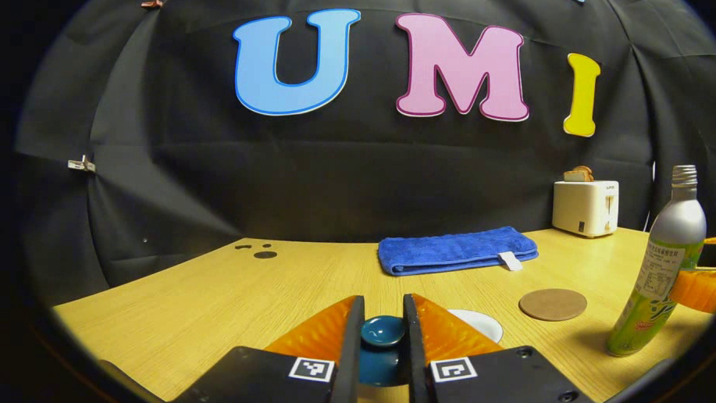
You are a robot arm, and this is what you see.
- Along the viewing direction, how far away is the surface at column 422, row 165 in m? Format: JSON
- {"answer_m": 0.591}
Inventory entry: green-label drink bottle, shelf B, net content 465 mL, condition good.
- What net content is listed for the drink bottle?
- 465 mL
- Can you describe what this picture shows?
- A gripper with orange fingers is over a wooden table with a folded towel, a toaster and a bottle, in front of a black backdrop with colorful letters.
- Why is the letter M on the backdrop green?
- It's pink, not green.
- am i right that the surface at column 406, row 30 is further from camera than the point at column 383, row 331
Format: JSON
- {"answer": true}
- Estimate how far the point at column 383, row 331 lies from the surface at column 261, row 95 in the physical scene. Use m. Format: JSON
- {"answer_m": 0.599}
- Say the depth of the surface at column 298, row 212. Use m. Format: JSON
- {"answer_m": 0.645}
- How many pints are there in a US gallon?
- There are 8 pints in a US gallon.
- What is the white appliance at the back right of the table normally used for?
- Toasting bread.
